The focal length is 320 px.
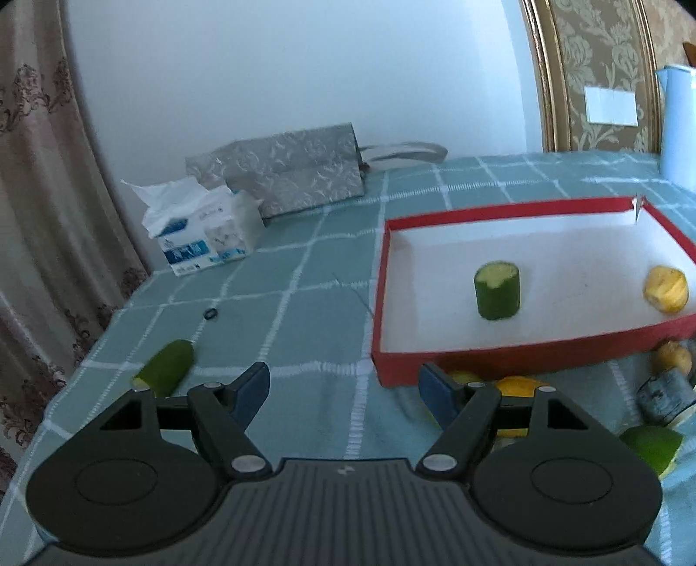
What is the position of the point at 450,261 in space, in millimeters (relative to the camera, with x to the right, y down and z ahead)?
(101, -27, 301)

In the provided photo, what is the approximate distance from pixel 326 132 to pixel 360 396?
0.396m

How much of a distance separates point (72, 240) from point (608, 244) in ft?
3.824

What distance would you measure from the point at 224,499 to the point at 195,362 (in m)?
0.256

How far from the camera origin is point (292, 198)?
1.623 feet

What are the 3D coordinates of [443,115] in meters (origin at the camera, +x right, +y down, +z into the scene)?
(0.233, -0.413, 0.666)

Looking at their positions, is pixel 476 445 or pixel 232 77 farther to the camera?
pixel 232 77

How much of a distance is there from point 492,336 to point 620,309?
4.69 inches

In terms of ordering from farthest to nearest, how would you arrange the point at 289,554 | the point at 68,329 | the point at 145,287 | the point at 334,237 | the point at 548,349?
the point at 68,329 > the point at 145,287 > the point at 334,237 > the point at 548,349 > the point at 289,554

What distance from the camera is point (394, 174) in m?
0.562

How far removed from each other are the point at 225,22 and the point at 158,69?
23.4 cm

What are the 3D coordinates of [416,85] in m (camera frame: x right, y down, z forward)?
(0.166, -0.474, 0.633)

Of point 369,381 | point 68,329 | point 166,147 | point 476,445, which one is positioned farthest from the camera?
point 166,147

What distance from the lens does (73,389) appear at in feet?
0.913

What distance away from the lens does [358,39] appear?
0.582 m

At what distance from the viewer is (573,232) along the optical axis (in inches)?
11.22

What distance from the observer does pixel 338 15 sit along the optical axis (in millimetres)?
549

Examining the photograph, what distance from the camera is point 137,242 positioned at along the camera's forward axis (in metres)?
0.973

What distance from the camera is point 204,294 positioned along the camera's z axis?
37.1 cm

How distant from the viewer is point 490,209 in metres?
0.309

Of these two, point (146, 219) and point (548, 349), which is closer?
point (548, 349)

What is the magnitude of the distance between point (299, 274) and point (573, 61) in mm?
748
